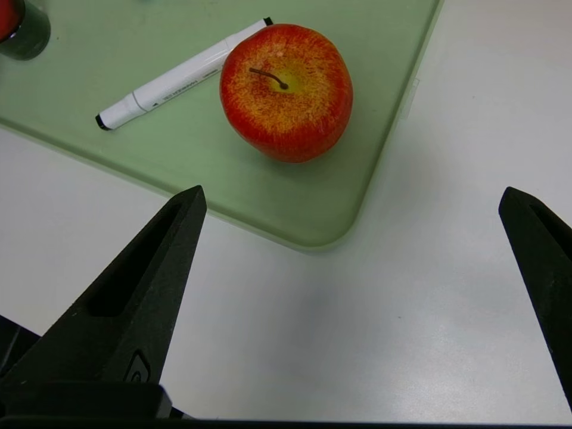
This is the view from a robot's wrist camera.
depth at point (x=111, y=332) ... 0.07 m.
point (x=526, y=353) distance to camera ... 0.23 m.
camera distance point (x=174, y=66) minus point (x=464, y=344) ... 0.07 m.
point (x=186, y=329) distance from lens ... 0.29 m.
point (x=505, y=105) depth (from camera) ... 0.25 m.
